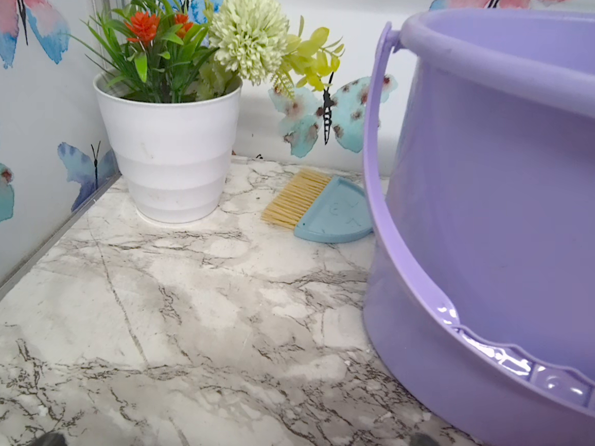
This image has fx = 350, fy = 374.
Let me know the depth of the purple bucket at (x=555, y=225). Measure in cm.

Approximately 13.0cm.

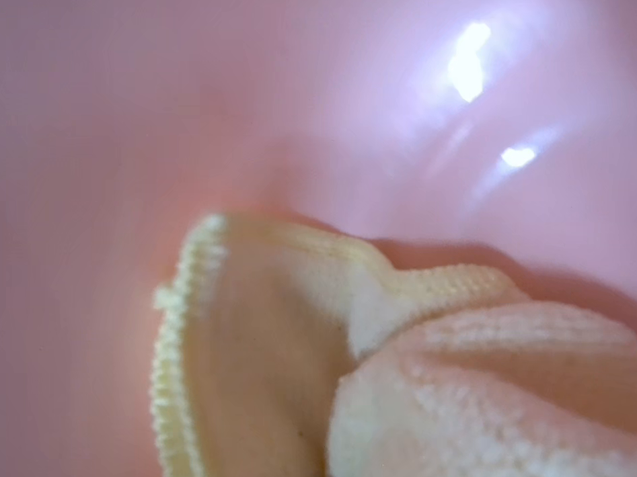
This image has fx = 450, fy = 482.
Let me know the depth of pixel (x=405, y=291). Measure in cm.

Approximately 8.8cm.

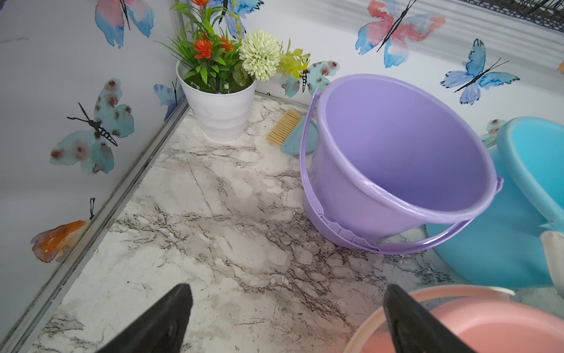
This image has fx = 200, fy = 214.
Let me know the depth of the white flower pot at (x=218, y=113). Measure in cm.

Approximately 32.8cm.

